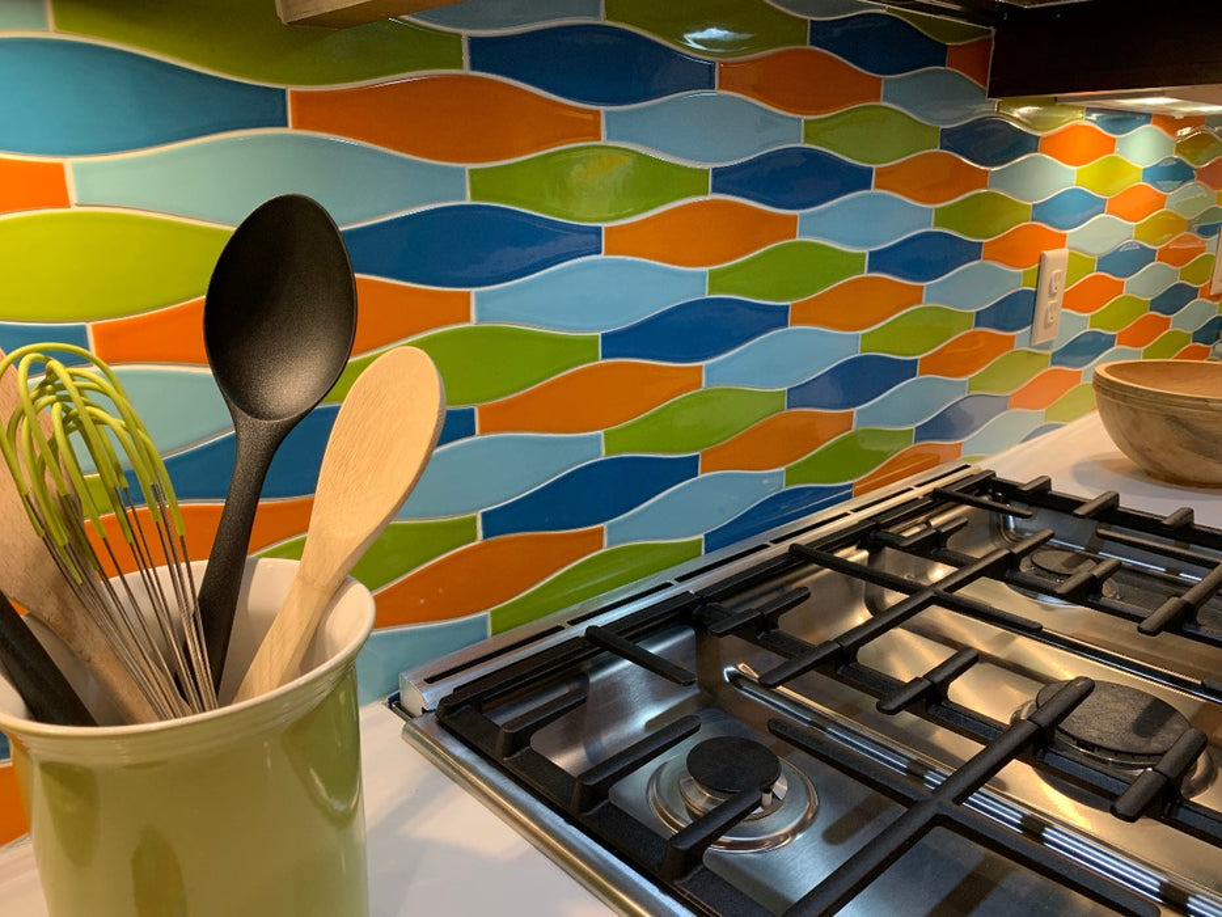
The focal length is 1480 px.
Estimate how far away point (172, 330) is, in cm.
76.5
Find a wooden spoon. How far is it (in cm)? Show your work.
Pixel: (355, 497)
Edges: (261, 693), (423, 353)
Size in the image = sqrt((423 - 261)^2 + (693 - 353)^2) = 377 px
Actual size ≈ 16.5 cm
Depth = focal length * actual size / size in the image = 1480 * 16.5 / 377 = 64.8 cm
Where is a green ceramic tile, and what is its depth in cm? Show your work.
Pixel: (491, 359)
Edges: (339, 380), (596, 349)
Size in the image = sqrt((596 - 339)^2 + (380 - 349)^2) = 259 px
Actual size ≈ 15.7 cm
Depth = focal length * actual size / size in the image = 1480 * 15.7 / 259 = 89.7 cm
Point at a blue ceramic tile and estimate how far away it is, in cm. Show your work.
Pixel: (466, 246)
Edges: (349, 249), (600, 241)
Size in the image = sqrt((600 - 349)^2 + (249 - 241)^2) = 251 px
Actual size ≈ 14.7 cm
Depth = focal length * actual size / size in the image = 1480 * 14.7 / 251 = 86.7 cm
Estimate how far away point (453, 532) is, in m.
0.907
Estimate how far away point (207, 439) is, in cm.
79.0
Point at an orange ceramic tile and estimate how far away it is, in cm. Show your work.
Pixel: (445, 118)
Edges: (288, 105), (600, 126)
Size in the image = sqrt((600 - 288)^2 + (126 - 105)^2) = 313 px
Actual size ≈ 17.7 cm
Depth = focal length * actual size / size in the image = 1480 * 17.7 / 313 = 83.7 cm
